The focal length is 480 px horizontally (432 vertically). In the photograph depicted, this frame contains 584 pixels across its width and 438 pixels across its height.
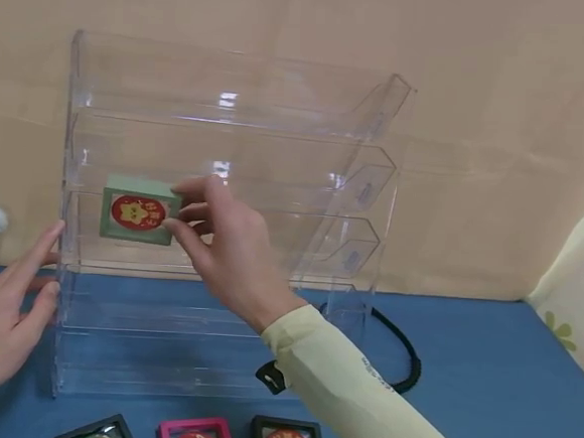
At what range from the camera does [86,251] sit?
578 millimetres

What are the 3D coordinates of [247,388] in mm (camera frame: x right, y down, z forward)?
(-48, 212, 528)

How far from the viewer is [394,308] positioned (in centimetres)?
74.6

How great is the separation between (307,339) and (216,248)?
0.107m

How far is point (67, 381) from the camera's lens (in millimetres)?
464

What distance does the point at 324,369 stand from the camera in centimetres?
35.7

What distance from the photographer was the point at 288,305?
39.5 cm

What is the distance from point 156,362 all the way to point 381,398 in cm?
27.3

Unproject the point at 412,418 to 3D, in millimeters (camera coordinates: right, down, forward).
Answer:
(84, 158, 357)

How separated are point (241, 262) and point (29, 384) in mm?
286

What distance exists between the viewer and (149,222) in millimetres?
432

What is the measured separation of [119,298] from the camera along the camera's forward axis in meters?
0.569

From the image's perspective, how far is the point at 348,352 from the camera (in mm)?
382

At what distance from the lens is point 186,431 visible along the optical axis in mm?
452

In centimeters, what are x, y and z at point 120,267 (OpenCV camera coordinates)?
(-22.1, 6.9, 59.3)
